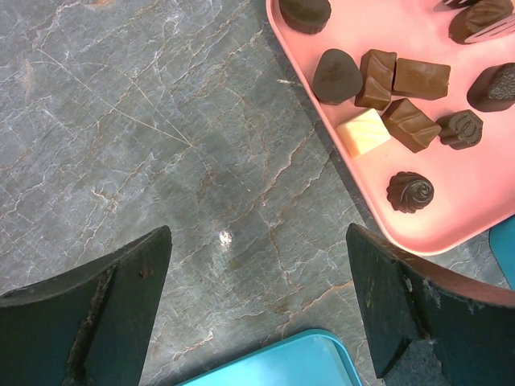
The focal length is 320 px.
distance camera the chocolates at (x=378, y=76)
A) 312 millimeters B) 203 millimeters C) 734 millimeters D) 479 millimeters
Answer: B)
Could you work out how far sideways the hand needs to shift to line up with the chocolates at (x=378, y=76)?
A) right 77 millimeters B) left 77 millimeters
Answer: A)
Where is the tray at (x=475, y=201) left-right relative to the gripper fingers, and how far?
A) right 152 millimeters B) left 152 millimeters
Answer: A)
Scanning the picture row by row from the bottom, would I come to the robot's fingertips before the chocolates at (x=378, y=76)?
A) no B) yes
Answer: B)
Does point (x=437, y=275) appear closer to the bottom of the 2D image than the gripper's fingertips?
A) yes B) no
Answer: A)
